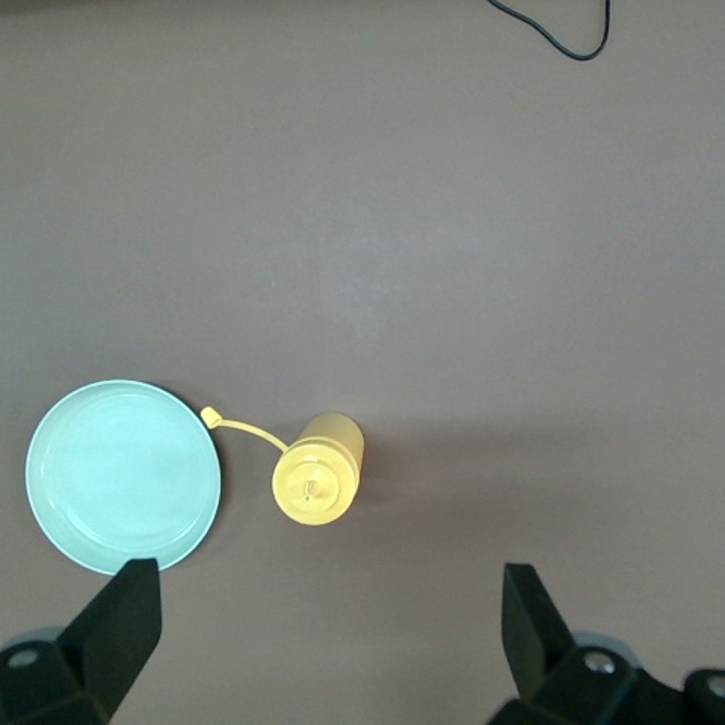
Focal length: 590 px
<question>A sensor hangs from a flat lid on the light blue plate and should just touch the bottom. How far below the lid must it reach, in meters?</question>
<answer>0.018</answer>
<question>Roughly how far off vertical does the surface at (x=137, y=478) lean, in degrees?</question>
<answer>90</answer>
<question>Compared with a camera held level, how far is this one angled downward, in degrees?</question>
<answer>85</answer>
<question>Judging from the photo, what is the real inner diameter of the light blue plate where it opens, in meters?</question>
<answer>0.181</answer>
